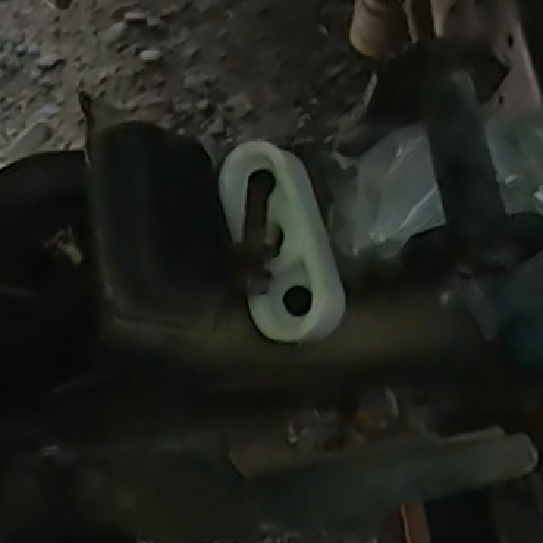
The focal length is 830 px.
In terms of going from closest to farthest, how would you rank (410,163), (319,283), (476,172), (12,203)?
(476,172) → (410,163) → (319,283) → (12,203)

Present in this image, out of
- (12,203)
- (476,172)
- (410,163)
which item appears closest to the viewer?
(476,172)

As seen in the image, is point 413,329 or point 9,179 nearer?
point 413,329

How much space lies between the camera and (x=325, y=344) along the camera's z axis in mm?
287

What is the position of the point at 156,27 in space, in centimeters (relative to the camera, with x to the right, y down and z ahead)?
(-19.4, -41.2, 139.2)

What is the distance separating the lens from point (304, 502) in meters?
0.35

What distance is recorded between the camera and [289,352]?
28.4cm

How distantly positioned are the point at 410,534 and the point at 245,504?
1.827 feet

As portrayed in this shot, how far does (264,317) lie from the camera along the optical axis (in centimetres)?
26.9

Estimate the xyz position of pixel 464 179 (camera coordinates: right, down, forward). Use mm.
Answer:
(47, -22, 200)

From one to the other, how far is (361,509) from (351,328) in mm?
108

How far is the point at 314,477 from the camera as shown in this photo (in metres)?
0.35

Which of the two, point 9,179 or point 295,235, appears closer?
point 295,235

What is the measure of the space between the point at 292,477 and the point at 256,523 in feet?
0.08

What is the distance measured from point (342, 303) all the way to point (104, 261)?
3.11 inches

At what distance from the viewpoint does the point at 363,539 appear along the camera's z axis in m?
1.15

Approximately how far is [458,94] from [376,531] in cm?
102.2

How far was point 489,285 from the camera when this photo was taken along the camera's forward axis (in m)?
0.27

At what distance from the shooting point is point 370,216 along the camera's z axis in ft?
0.81

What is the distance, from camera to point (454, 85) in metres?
0.21

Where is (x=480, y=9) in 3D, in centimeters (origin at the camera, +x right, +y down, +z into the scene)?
(17.3, -21.7, 68.0)

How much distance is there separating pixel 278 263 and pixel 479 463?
5.83 inches

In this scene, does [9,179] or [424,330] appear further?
[9,179]
